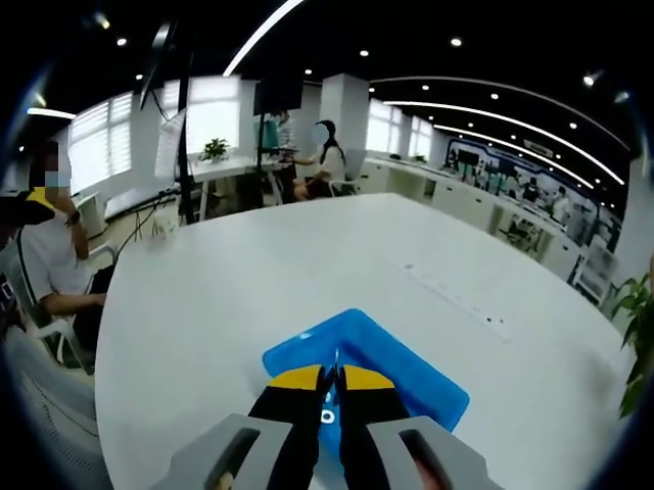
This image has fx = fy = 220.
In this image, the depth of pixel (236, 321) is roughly 0.27 m.
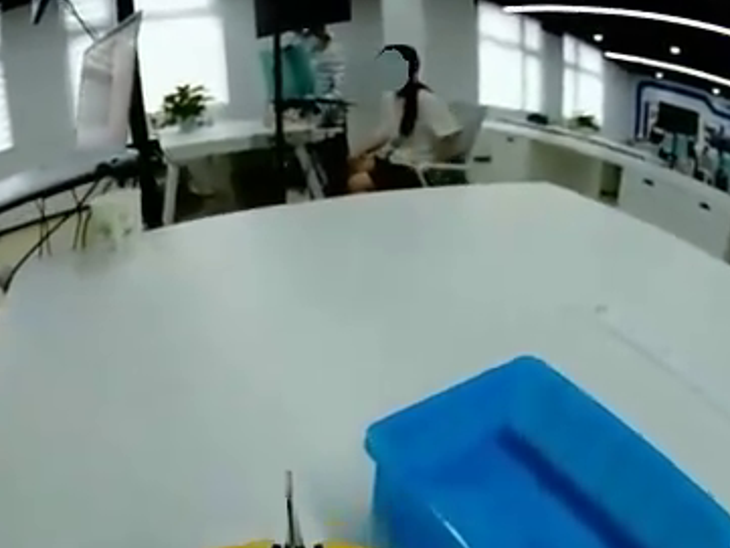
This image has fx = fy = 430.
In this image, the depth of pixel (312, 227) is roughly 0.59 m.
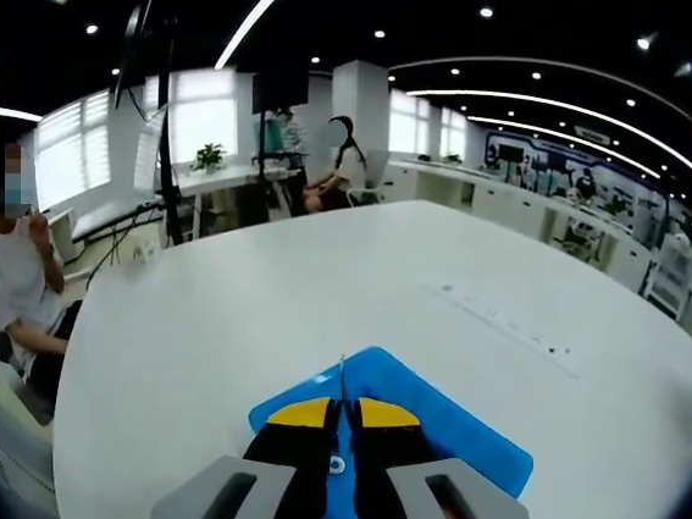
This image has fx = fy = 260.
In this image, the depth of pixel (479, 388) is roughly 0.22 m.
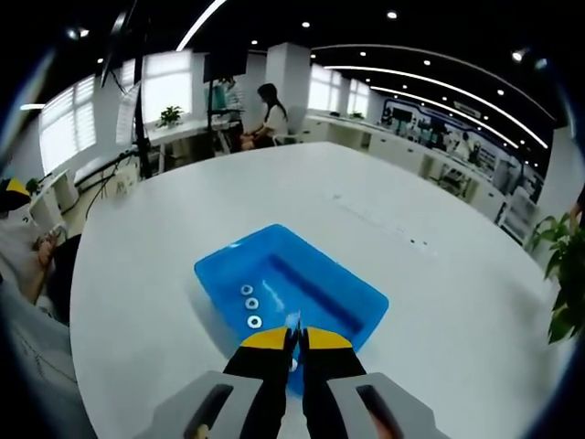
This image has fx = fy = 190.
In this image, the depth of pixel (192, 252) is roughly 0.26 m.
